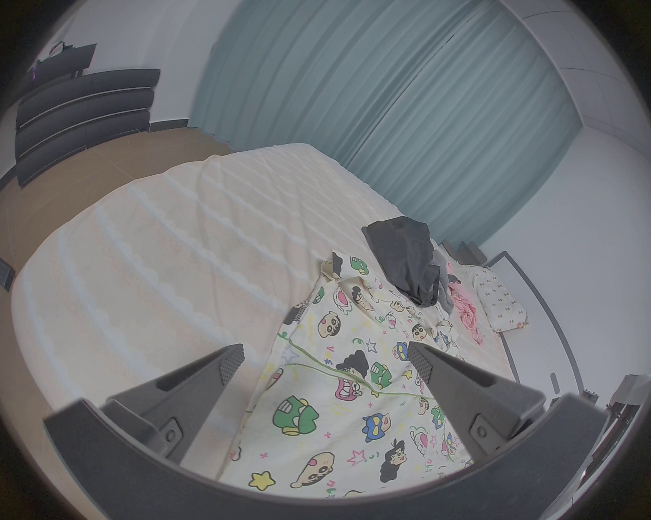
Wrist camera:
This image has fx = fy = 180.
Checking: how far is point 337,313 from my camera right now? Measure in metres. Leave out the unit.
0.273
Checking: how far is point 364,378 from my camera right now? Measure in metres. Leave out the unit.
0.217
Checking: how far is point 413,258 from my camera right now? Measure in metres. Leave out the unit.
0.448
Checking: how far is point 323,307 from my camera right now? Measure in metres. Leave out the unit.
0.260
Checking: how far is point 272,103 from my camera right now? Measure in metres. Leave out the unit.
1.126
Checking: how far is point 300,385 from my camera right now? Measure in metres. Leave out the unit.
0.168
